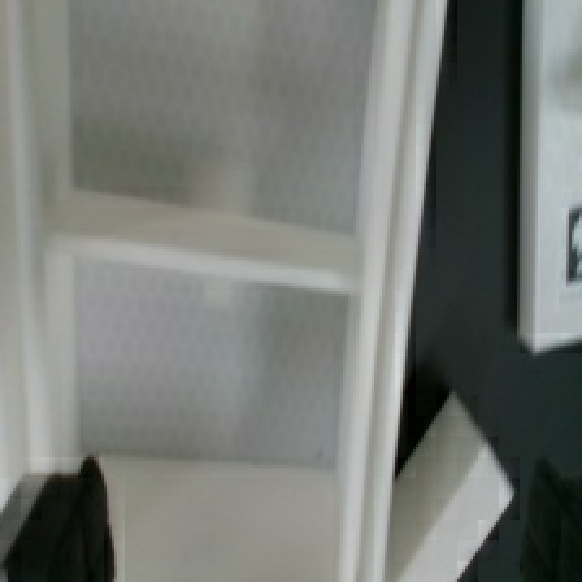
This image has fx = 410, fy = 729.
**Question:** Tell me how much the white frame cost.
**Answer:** Can't tell from the photo.

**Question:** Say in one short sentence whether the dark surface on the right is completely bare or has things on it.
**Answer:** It has things on it.

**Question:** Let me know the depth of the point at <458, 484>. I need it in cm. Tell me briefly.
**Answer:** Maybe 17.0 centimeters.

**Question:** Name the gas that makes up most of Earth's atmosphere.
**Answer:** Nitrogen.

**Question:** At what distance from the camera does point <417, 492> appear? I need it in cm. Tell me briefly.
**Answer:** About 18.6 centimeters.

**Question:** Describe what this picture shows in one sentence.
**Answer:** A blurry close view shows a white frame with a crossbar and patterned grey panels, beside a dark surface with pale objects on it and dark gripper parts at the lower edges.

